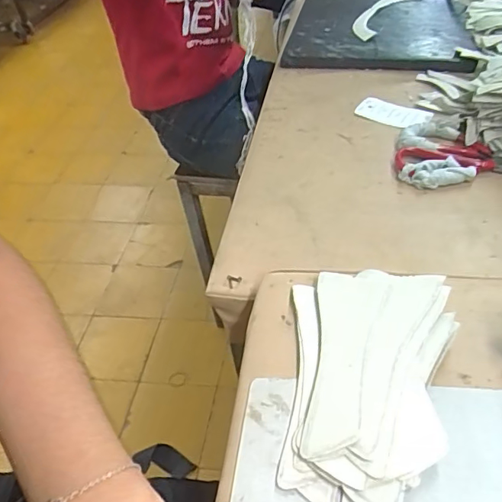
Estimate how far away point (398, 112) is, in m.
0.701
